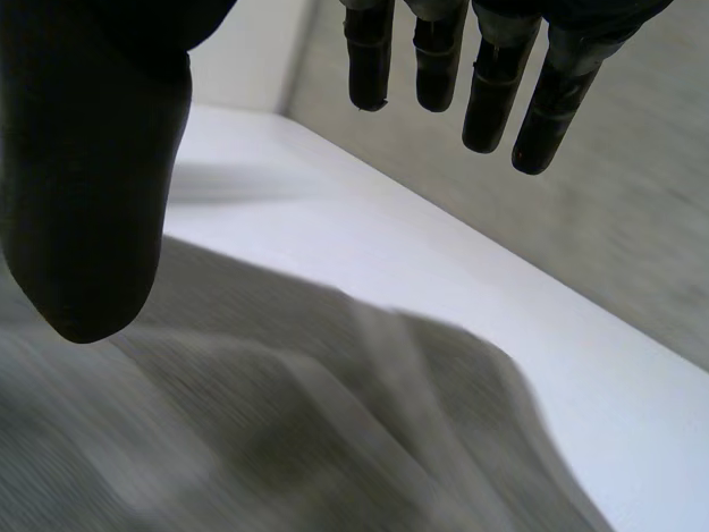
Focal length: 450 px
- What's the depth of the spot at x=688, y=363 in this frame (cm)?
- 54.9 centimeters
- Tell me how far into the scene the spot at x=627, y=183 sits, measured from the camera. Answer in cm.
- 57.3 centimeters
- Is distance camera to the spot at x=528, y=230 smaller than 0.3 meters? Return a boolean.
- False
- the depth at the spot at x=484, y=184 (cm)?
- 69.3 centimeters
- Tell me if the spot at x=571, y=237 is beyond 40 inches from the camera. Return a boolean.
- False
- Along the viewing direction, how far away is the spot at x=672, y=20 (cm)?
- 52.0 centimeters
